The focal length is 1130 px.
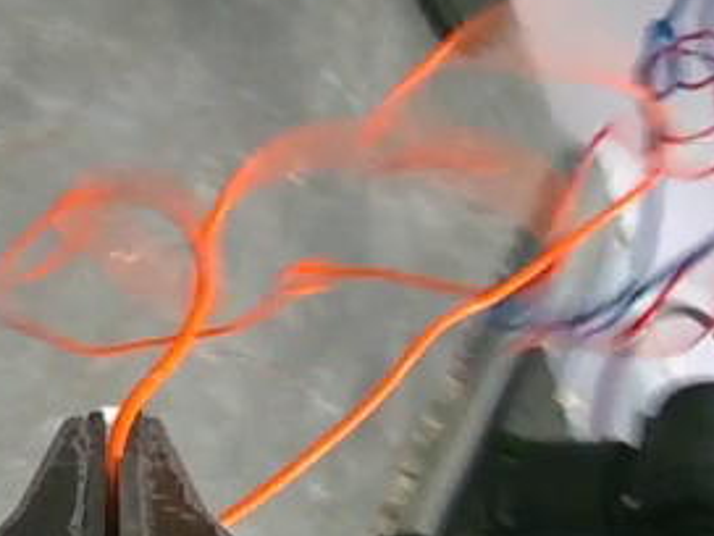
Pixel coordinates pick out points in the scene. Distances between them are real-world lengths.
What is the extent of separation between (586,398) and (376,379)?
0.877 ft

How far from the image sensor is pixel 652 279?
89.3 centimetres

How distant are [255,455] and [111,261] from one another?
0.356 ft

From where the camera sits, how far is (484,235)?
666 mm

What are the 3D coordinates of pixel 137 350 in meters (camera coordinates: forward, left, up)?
(0.390, 0.077, -0.029)

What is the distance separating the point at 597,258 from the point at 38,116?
0.531 m

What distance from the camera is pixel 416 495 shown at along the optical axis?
22.30 inches

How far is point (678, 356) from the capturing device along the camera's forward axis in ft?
3.018

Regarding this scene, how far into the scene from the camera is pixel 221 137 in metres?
0.449

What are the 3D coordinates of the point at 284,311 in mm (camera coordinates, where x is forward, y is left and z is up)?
(476, 32, -18)

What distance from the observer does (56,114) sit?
0.367 m

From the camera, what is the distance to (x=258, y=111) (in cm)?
47.4

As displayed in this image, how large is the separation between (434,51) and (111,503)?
1.792 ft

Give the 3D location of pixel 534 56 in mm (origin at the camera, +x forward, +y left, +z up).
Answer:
(780, -110, 138)

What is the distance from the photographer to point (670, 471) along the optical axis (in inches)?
21.78

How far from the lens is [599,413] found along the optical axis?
31.02 inches
